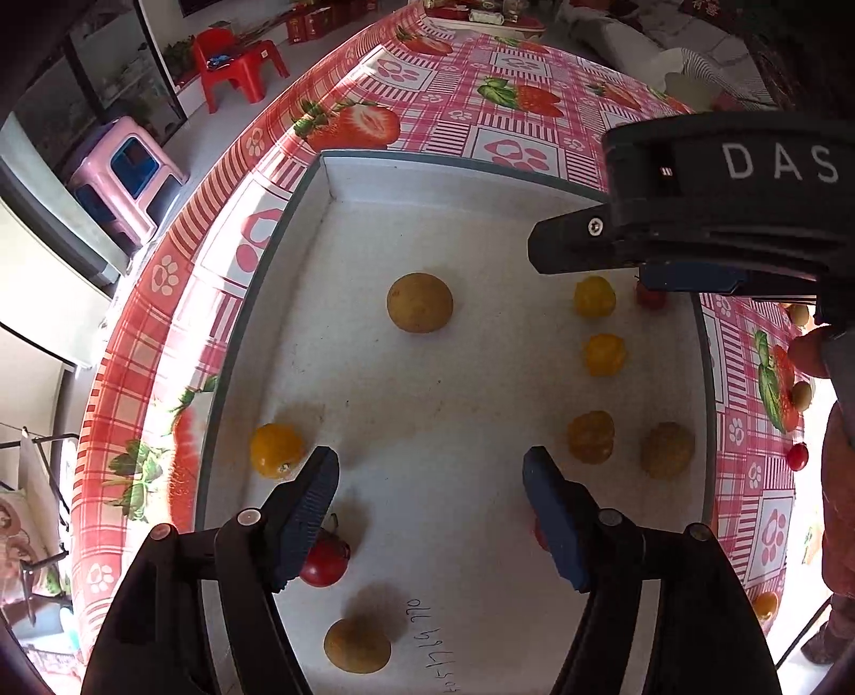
### If I drew a straight line from the red cherry tomato at column 325, row 565 to the white tray at column 432, row 423, how long would it be?
A: 5.3 in
B: 2.8 in
B: 2.8 in

### check: width of the tan fruit at column 420, row 302 < 0.5 in?
A: Yes
B: No
B: No

### What's the distance from my viewpoint to the red cherry tomato at column 325, row 565?
A: 3.9 in
B: 2.7 in
C: 8.6 in
D: 5.8 in
A: 3.9 in

